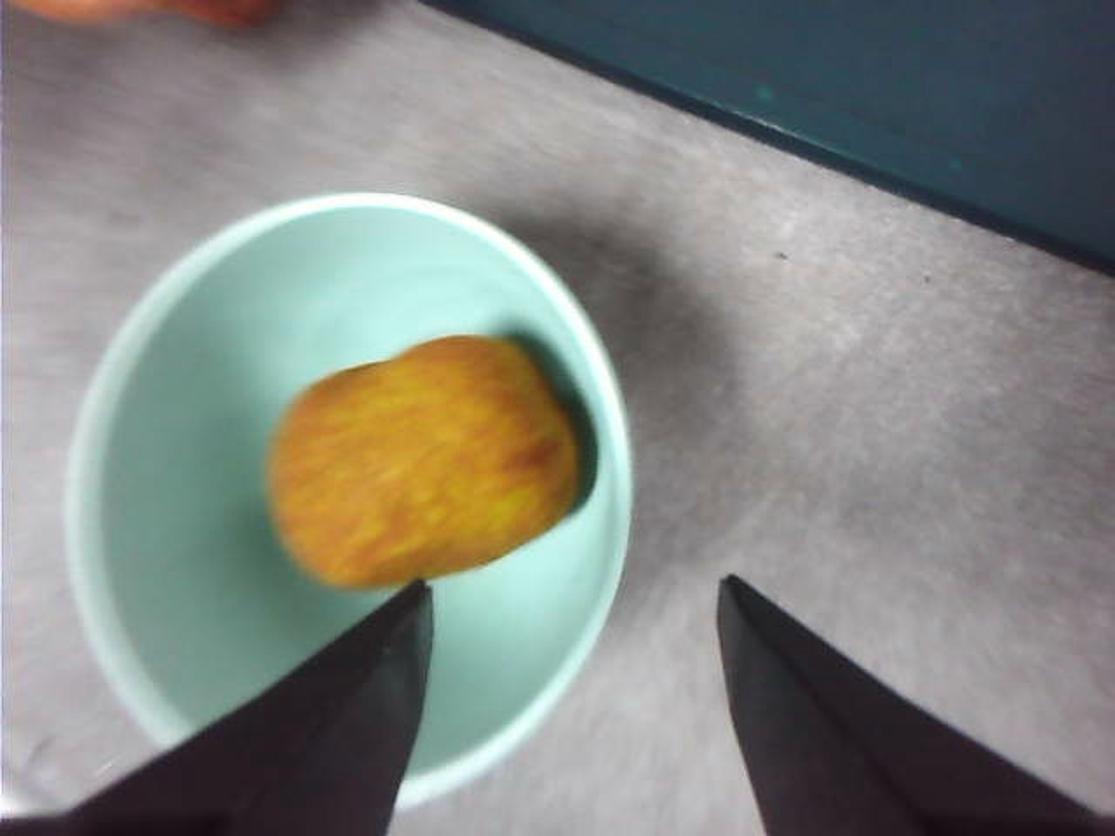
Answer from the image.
Q: how long is the yellow-brown fruit located at [424, 458] actually, not in the image
Tell me briefly.
A: 69 mm or so.
Q: What gripper opening do I need for the yellow-brown fruit located at [424, 458]? Tell me briefly.
A: Best guess: 49 mm.
Q: As seen in the photo, which lies farther from the camera: the yellow-brown fruit located at [424, 458] or the bowl located at [192, 436]? Tell me briefly.
A: The bowl is the more distant one.
